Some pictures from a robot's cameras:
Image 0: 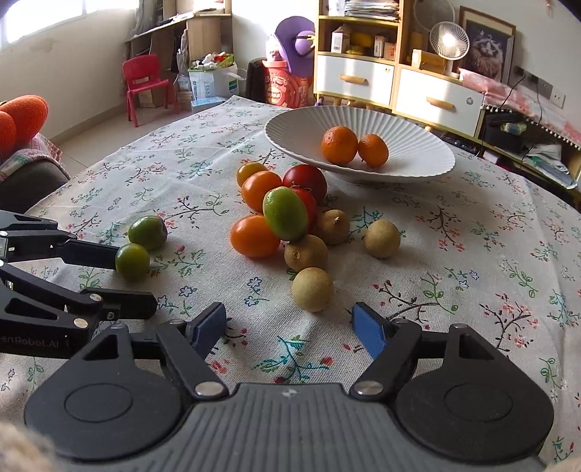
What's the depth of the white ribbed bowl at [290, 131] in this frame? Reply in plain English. Around 29.3 centimetres.
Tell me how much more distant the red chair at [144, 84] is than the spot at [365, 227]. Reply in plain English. My estimate is 127.6 centimetres.
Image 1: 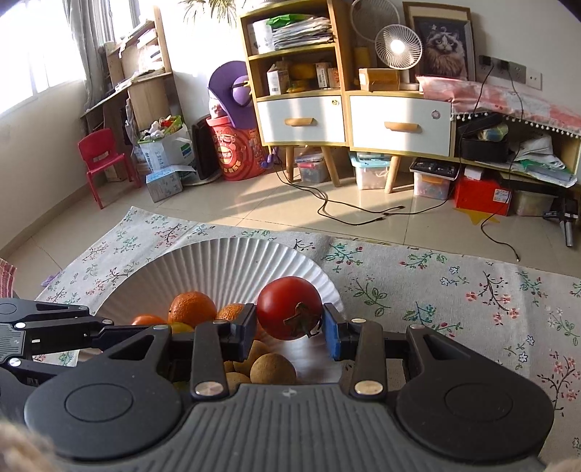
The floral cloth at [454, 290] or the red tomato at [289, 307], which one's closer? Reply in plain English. The closer one is the red tomato.
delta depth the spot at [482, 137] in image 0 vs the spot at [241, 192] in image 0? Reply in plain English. The spot at [482, 137] in image 0 is farther by 60.2 centimetres.
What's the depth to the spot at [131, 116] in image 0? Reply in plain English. Somewhere near 156.8 centimetres.
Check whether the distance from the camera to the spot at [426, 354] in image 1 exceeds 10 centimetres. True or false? false
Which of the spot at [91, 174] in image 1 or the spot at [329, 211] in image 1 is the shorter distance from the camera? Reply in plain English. Closer: the spot at [329, 211] in image 1
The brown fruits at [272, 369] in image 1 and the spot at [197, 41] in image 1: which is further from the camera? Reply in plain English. The spot at [197, 41] in image 1 is deeper.
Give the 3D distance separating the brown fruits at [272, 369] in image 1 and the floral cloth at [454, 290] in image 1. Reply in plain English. The distance is about 17.0 centimetres.
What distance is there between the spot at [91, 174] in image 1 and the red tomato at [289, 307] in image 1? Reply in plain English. Best guess: 185.6 centimetres.
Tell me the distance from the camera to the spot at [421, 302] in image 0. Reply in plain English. I'd say 15.8 centimetres.
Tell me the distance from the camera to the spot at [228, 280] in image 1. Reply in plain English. Somewhere near 23.2 centimetres.
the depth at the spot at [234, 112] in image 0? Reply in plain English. It's roughly 45.4 centimetres from the lens.
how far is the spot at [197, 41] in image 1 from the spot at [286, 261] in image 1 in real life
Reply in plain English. They're about 162.5 centimetres apart.
